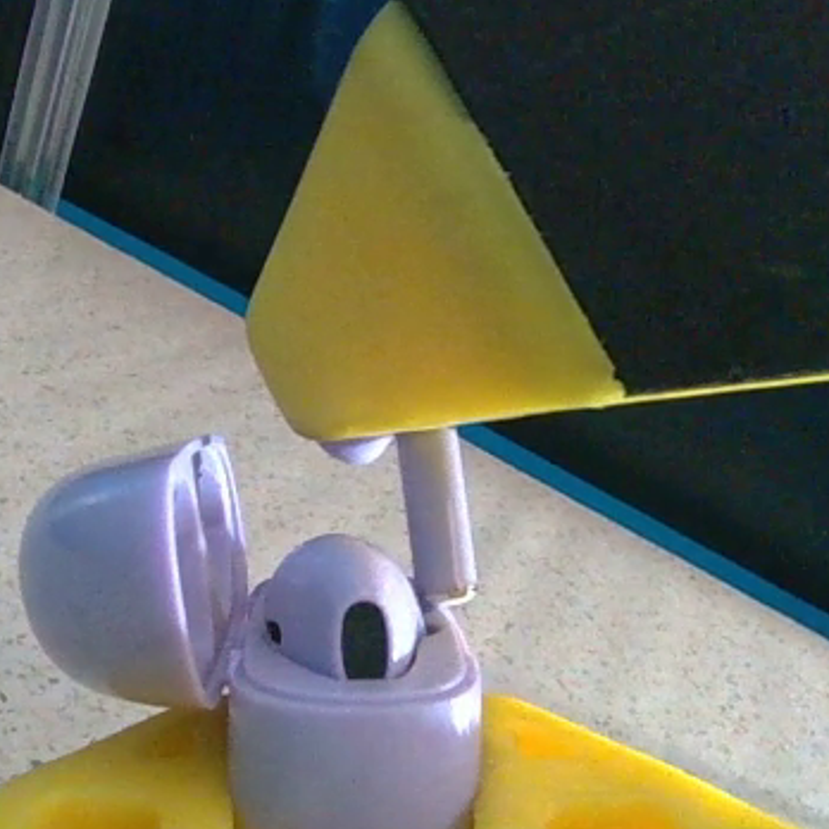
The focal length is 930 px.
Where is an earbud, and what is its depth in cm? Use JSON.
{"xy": [337, 608], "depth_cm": 7.0}
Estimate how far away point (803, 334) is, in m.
0.064
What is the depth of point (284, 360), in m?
0.091
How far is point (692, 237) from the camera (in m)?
0.065
